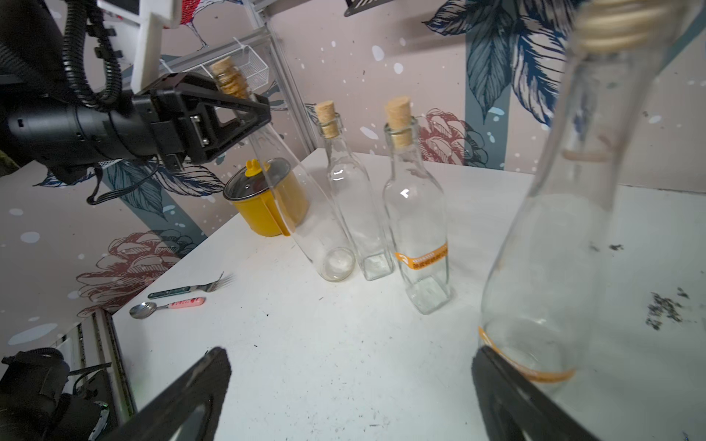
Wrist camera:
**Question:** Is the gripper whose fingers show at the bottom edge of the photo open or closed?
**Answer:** The gripper is open, with its two fingers apart.

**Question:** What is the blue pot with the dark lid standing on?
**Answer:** The pot is yellow, not blue; it's on the white table.

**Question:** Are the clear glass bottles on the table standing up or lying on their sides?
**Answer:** Standing up

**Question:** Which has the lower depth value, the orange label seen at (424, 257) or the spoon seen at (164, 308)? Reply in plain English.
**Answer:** The orange label is closest.

